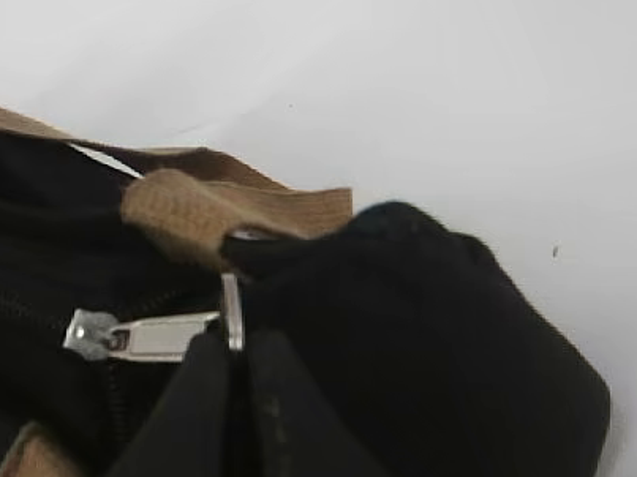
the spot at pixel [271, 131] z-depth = 36.4 centimetres
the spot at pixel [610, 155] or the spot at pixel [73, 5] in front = the spot at pixel [610, 155]
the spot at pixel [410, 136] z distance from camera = 34.0 centimetres
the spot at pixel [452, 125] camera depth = 33.6 centimetres
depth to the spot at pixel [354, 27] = 37.3 centimetres
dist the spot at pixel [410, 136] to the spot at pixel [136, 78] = 15.6 centimetres
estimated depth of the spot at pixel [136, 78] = 40.6 centimetres
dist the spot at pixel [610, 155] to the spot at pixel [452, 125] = 6.3 centimetres
